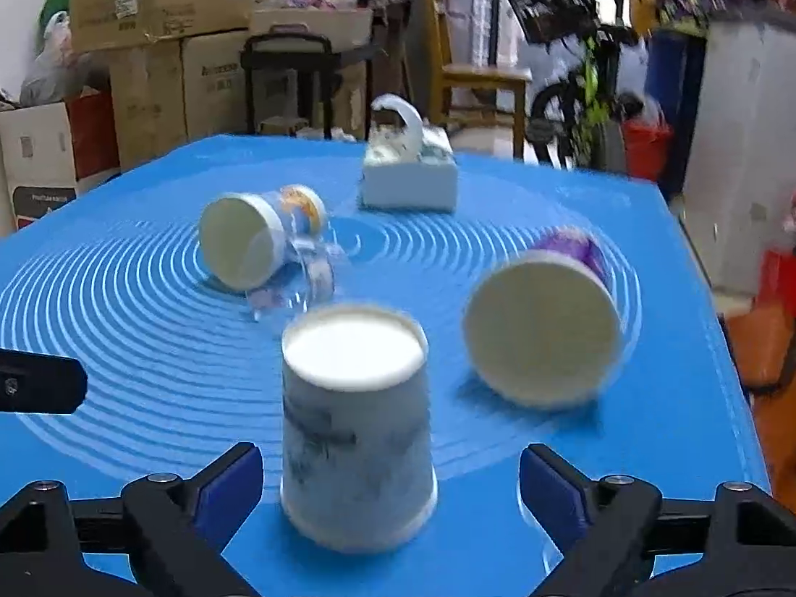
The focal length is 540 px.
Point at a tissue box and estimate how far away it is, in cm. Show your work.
Location: (409, 171)
Opposite edges: (365, 150), (453, 157)
Size in pixels = √((453 − 365)² + (157 − 150)²) = 88 px
True size ≈ 8.6 cm
Depth = focal length × true size / size in pixels = 540 × 8.6 / 88 = 52.8 cm
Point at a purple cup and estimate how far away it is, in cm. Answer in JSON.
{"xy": [545, 318], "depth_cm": 25.9}
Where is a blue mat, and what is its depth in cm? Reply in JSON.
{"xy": [125, 297], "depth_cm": 37.1}
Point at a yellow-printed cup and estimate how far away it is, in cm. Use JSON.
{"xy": [248, 245], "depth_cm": 36.0}
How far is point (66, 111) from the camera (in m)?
0.949
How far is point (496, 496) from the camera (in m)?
0.230
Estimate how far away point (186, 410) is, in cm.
27.2
